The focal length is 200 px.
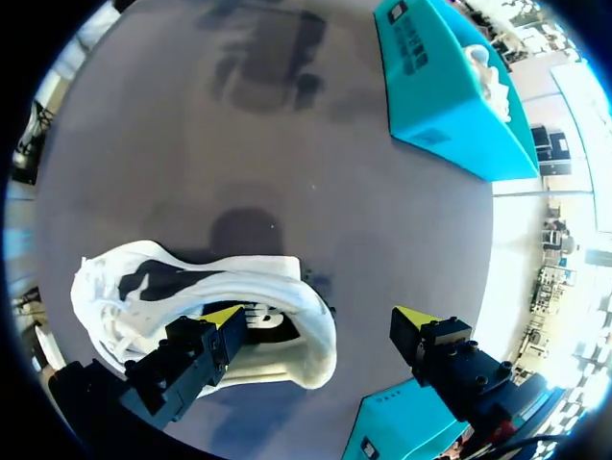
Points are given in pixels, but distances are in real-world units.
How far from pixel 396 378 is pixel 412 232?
26.0 centimetres

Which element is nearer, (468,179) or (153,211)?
(153,211)

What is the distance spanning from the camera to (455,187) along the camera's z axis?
0.888ft

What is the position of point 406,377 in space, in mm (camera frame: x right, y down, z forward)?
(183, 275, 267)

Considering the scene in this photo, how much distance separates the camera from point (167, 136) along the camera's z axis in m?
0.165

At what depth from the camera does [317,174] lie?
210mm

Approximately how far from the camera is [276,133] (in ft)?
0.645

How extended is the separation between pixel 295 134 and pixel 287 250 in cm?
12.4

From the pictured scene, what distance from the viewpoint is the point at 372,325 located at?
0.236 meters

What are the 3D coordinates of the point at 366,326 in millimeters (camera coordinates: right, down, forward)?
(77, 126, 234)

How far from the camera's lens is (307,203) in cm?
20.8

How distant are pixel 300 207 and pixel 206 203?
96 millimetres

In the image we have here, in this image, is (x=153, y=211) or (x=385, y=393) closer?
(x=153, y=211)

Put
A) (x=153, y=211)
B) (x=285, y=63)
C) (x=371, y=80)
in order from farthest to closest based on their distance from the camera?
1. (x=371, y=80)
2. (x=285, y=63)
3. (x=153, y=211)

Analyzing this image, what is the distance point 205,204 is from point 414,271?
10.77 inches

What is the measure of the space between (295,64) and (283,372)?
0.319m

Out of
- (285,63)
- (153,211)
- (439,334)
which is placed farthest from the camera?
(285,63)

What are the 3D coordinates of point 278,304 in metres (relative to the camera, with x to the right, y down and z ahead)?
(-0.018, 0.046, 0.119)

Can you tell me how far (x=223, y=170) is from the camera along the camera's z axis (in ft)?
0.607

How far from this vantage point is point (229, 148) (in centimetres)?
18.5

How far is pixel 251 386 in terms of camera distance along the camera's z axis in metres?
0.198

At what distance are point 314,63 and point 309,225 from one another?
218 millimetres

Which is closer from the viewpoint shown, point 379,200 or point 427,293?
point 379,200
